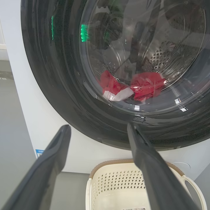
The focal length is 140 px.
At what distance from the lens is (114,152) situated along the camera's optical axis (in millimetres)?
440

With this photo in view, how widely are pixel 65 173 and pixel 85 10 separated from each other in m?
0.50

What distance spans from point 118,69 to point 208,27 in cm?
21.0

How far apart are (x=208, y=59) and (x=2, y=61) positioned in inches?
50.65

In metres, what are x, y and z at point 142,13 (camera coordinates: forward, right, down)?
(0.283, 0.076, -0.185)

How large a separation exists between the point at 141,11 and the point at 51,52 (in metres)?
0.19

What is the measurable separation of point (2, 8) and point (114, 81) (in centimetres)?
27.6

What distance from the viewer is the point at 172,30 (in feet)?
1.00

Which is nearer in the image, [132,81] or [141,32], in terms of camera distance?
[141,32]

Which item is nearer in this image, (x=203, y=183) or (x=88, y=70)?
(x=88, y=70)

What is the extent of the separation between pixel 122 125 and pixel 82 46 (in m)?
0.20

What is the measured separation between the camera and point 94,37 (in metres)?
0.30

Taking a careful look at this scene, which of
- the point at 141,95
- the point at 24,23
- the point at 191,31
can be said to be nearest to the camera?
the point at 24,23

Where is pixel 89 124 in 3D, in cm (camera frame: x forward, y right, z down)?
(34.6, -3.9, 4.8)

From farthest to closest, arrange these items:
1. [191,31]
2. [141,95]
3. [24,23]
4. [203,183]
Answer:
1. [203,183]
2. [141,95]
3. [191,31]
4. [24,23]

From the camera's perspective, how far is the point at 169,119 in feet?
1.12

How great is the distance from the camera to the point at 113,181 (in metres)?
0.46

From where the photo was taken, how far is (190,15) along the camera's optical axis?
28.1 cm

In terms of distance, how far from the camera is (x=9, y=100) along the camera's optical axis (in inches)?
32.28

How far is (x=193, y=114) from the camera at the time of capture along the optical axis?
324 millimetres

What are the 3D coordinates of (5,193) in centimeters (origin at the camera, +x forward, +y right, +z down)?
(43.4, -30.9, 27.5)

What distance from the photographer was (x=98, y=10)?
26.4 centimetres

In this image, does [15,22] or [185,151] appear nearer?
[15,22]
